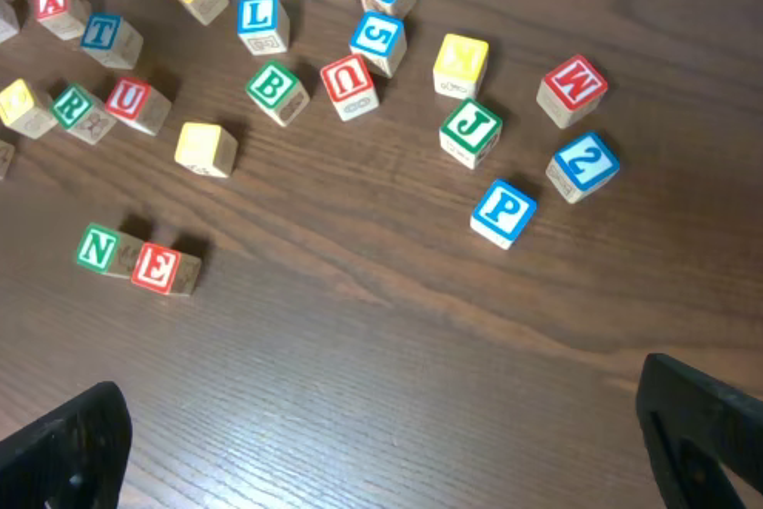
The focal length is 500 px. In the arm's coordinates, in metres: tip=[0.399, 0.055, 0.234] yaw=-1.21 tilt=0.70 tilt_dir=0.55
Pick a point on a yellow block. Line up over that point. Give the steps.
Yellow block: at (461, 60)
Going straight down, the gripper lands at: (427, 377)
Gap right in the image ≈ 0.030 m
Gap up in the image ≈ 0.204 m
Image right, in the arm's axes = (cos(yaw), sin(yaw)) = (cos(-1.21), sin(-1.21)) = (0.353, -0.936)
Image up, in the arm's axes = (-sin(yaw), cos(yaw)) = (0.936, 0.353)
Move = gap right * image right + gap up * image up = 0.030 * (0.353, -0.936) + 0.204 * (0.936, 0.353) = (0.202, 0.044) m
New position = tip + move = (0.399, 0.055) + (0.202, 0.044) = (0.601, 0.099) m
Length of the move = sqrt(0.202^2 + 0.044^2) = 0.207 m
Lined up to begin with (within 0.02 m)? 0.207 >= 0.02, so no
